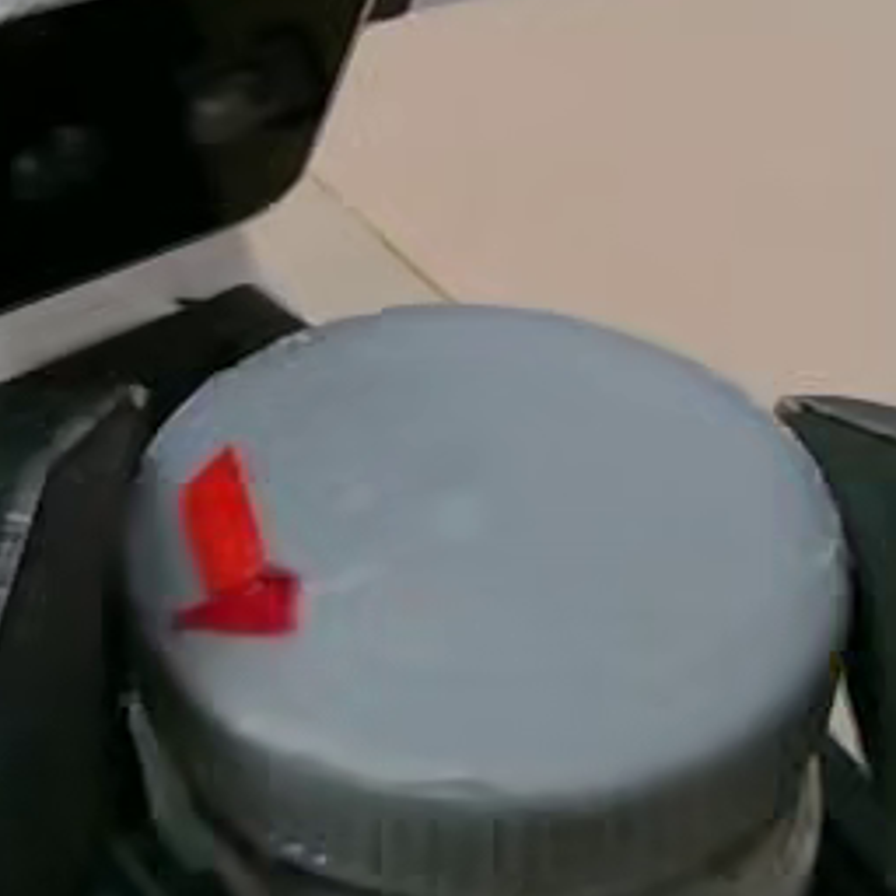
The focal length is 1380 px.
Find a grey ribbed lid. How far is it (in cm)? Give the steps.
Position in the image: (491, 579)
Edge pixels: (138, 609), (845, 609)
Size in pixels = 845 - 138 = 707 px
Real size ~ 4.2 cm
Depth = focal length * real size / size in pixels = 1380 * 4.2 / 707 = 8.2 cm
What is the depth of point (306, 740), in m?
0.076
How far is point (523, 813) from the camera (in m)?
0.074
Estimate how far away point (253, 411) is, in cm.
9.8
